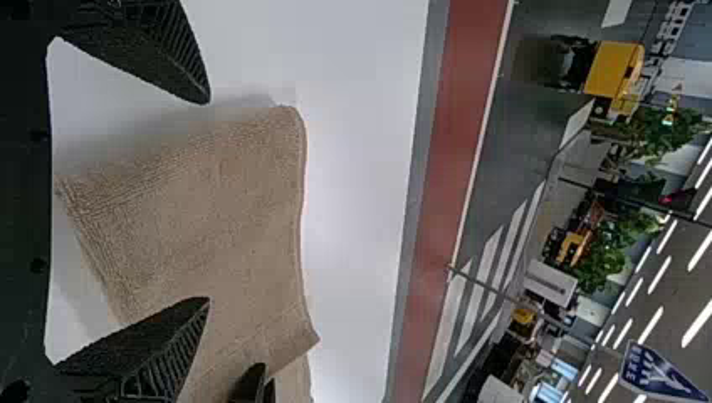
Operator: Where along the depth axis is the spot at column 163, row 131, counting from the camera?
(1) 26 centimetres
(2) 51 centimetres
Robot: (1)
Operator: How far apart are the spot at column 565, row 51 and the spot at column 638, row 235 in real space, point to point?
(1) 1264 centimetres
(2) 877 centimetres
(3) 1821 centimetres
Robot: (2)
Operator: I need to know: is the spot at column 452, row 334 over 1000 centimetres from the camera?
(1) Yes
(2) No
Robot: (2)
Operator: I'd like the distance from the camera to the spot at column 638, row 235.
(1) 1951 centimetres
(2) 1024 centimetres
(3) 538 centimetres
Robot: (2)
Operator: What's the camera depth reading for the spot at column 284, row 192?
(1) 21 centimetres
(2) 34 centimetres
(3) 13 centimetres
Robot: (2)
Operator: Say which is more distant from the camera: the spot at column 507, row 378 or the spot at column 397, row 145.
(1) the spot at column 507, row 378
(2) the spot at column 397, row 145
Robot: (1)
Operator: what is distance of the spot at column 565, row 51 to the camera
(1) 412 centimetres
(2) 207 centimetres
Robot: (1)
